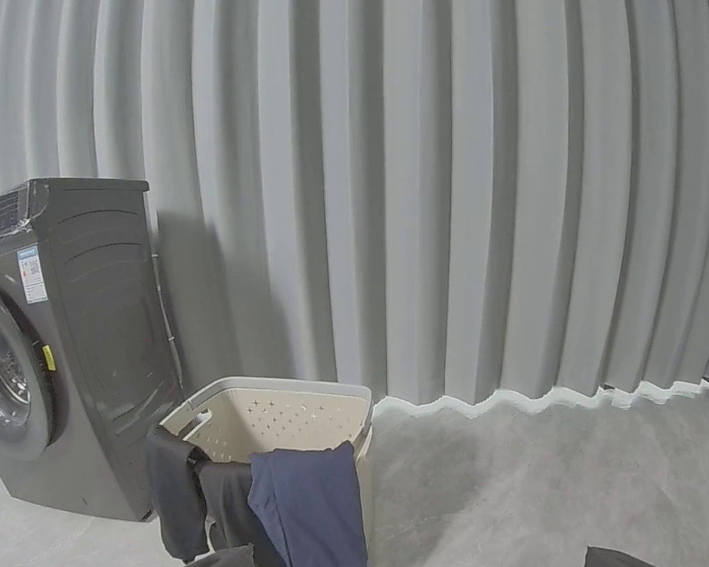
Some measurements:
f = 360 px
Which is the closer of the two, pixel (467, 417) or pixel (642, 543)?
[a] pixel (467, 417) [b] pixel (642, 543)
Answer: [b]
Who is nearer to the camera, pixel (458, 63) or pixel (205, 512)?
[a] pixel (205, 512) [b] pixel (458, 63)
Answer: [a]
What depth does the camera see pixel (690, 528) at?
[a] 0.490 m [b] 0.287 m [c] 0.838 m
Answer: [a]
